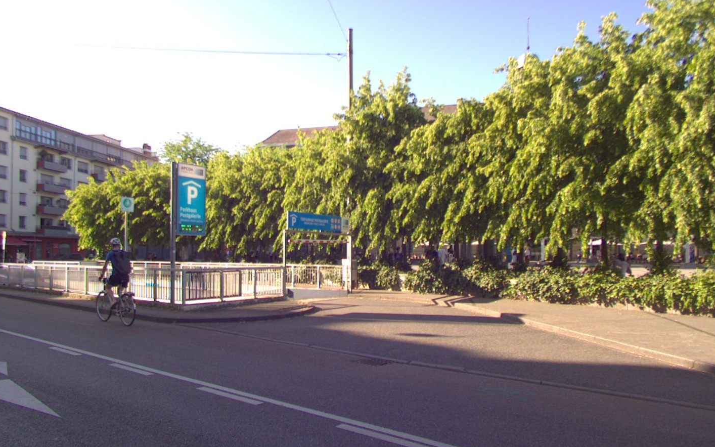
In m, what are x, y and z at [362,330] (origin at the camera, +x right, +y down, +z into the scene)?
(0.09, 2.22, 10.76)

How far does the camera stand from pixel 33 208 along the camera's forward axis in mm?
59890

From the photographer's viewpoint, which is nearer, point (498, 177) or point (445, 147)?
point (498, 177)

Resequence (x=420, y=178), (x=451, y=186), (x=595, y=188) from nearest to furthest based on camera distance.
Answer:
(x=595, y=188)
(x=451, y=186)
(x=420, y=178)

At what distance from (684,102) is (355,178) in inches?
436

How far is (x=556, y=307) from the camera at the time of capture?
14081 millimetres

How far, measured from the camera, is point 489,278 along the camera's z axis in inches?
656

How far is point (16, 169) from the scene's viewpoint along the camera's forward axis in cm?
5745

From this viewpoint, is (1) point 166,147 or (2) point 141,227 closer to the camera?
(2) point 141,227

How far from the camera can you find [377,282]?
67.7 feet

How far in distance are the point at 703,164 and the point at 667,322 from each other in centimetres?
331

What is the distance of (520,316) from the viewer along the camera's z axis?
1226 cm

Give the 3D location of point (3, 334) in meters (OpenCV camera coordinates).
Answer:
(-6.86, 2.09, 9.06)

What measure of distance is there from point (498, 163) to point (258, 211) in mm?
14392

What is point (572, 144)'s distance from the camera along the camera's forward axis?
1454 cm

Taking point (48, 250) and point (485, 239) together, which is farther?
point (48, 250)

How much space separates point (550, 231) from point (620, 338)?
622 centimetres

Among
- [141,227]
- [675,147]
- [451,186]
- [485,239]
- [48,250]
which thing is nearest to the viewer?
[675,147]

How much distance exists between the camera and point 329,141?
22668 millimetres

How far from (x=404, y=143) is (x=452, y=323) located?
8.71m

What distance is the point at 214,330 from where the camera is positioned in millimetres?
10696

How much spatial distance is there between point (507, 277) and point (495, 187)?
2.87 m

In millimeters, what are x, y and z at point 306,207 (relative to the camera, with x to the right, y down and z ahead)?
(-2386, -726, 23050)
